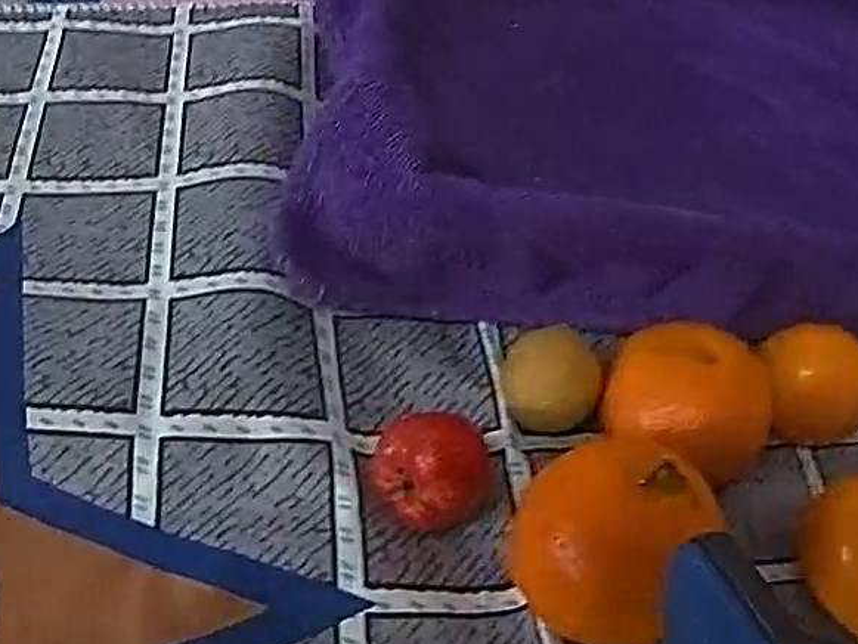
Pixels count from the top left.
What depth direction, closer to the camera or farther from it, takes the red fruit located at (433,470) to the purple towel located at (597,111)?
farther
Which way across the photo must the red fruit located at (433,470) be dragged so that it reaches the purple towel located at (597,111)? Answer right or left.
right
Which direction on screen, down or up, brings the purple towel located at (597,111) to the red fruit located at (433,470)?
down
Is the width of the red fruit located at (433,470) too great for fingers that open to 1.1 cm? Answer yes or no.
Yes
